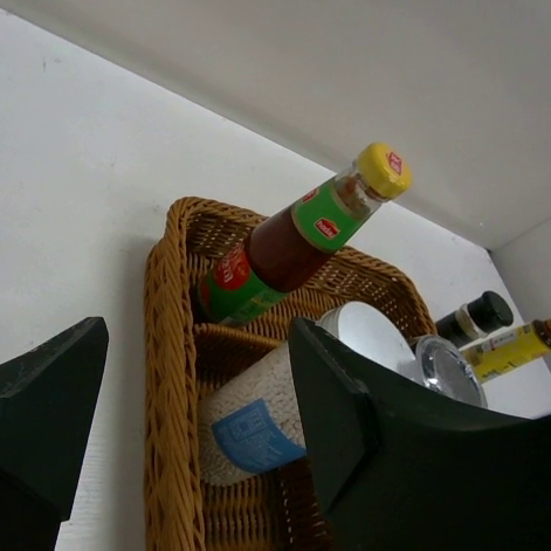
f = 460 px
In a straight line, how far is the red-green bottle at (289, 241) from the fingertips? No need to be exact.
16cm
